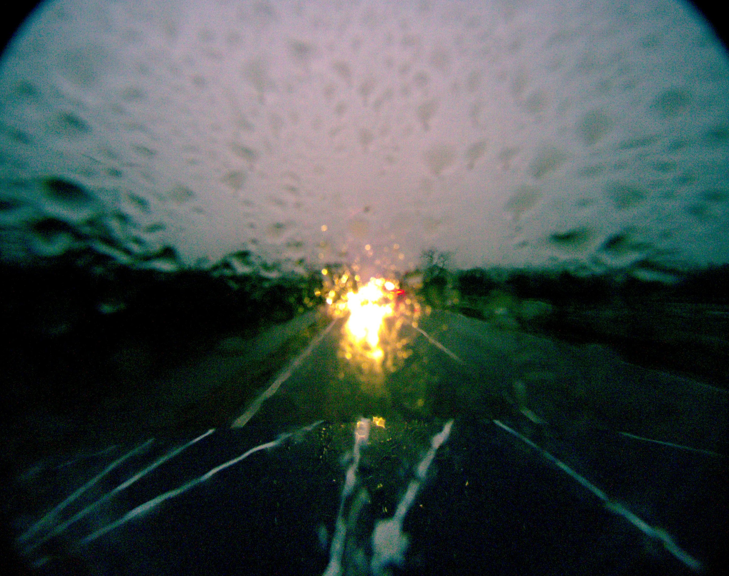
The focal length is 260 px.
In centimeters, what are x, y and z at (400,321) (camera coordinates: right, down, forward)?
(172, 152, 1285)

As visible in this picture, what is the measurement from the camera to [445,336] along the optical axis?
347 inches

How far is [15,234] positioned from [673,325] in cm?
4951

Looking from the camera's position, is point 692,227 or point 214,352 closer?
point 692,227

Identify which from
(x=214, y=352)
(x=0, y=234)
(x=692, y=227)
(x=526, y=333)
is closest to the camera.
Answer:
(x=692, y=227)

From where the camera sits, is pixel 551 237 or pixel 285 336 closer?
pixel 551 237

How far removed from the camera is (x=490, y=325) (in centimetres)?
1216

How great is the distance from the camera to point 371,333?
9528 mm

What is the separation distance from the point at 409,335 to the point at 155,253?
6964cm

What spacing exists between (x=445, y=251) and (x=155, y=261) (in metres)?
62.9

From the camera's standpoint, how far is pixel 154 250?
188ft

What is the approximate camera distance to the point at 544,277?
58914 millimetres

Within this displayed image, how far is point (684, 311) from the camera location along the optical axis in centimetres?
2533

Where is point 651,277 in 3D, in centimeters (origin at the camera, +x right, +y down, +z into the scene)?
(3814, -178, 3419)

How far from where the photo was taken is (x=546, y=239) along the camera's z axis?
1939 mm

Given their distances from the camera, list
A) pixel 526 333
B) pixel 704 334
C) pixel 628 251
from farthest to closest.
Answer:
pixel 628 251, pixel 704 334, pixel 526 333

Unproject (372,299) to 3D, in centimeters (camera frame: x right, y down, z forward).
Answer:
(63, 91, 2553)

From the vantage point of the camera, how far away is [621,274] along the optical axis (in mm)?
38753

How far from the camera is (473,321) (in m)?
13.9

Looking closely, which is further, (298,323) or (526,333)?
(298,323)

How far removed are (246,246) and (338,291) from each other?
3672 centimetres

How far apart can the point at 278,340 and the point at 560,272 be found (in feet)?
208

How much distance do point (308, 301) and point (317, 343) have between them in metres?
19.3
